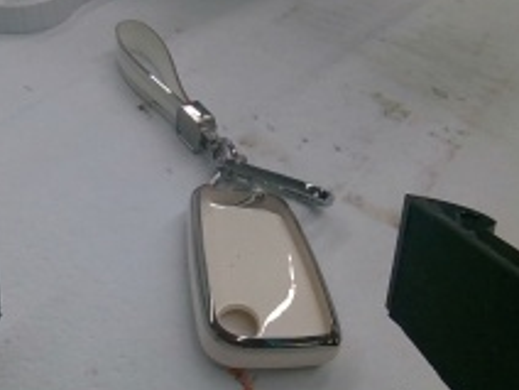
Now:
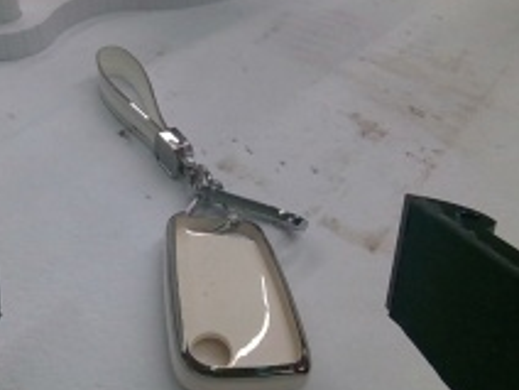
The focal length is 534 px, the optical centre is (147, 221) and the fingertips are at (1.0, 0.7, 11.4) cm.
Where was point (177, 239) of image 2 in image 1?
[202, 211]
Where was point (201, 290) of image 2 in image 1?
[227, 262]
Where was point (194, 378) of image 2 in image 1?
[221, 349]
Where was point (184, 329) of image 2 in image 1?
[211, 300]
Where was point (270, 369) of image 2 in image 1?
[299, 341]
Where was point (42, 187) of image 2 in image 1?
[61, 159]
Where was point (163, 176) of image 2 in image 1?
[184, 151]
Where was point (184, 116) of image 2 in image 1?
[205, 92]
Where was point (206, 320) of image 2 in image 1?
[233, 291]
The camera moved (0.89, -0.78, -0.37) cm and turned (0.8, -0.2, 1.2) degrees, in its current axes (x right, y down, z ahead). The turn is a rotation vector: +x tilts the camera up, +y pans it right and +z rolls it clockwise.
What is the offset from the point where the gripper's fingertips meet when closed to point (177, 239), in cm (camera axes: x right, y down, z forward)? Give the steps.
Match in image 1: (202, 211)
Lens distortion: small
Without the rotation = (202, 211) rotated by (-0.8, 0.2, -1.2) degrees = (204, 217)
Disparity in x = 204 − 177 = 27 px
Pixels from centre = 204 − 147 = 57 px
Depth = (focal length × move right − pixels from centre × move ahead) ÷ disparity = (534 × 0.89 − 57 × (-0.37)) ÷ 27 = (475.26 − (-21.09)) ÷ 27 = 496.35 ÷ 27 = 18.4 cm
Right of the camera = (x − centre x) × depth ÷ focal length = (177 − 147) × 18.4 ÷ 534 = 1.0 cm
Down from the camera = (y − centre y) × depth ÷ focal length = (239 − 221) × 18.4 ÷ 534 = 0.6 cm
Offset = (right, down, depth) − fingertips = (1.0, 0.6, 18.4) − (1.0, 0.7, 11.4) = (0.0, -0.1, 7.0) cm
Between the fingers? no
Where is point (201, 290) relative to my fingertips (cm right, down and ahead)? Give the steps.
Match in image 1: (227, 262)
Lens distortion: small
Without the rotation = (227, 262) rotated by (-0.8, 0.2, -1.2) degrees = (230, 268)
Disparity in x = 230 − 201 = 29 px
Pixels from centre = 230 − 147 = 83 px
Depth = (focal length × move right − pixels from centre × move ahead) ÷ disparity = (534 × 0.89 − 83 × (-0.37)) ÷ 29 = (475.26 − (-30.71)) ÷ 29 = 505.97 ÷ 29 = 17.4 cm
Right of the camera = (x − centre x) × depth ÷ focal length = (201 − 147) × 17.4 ÷ 534 = 1.8 cm
Down from the camera = (y − centre y) × depth ÷ focal length = (290 − 221) × 17.4 ÷ 534 = 2.2 cm
Offset = (right, down, depth) − fingertips = (1.8, 2.2, 17.4) − (1.0, 0.7, 11.4) = (0.8, 1.5, 6.0) cm
Between the fingers? no
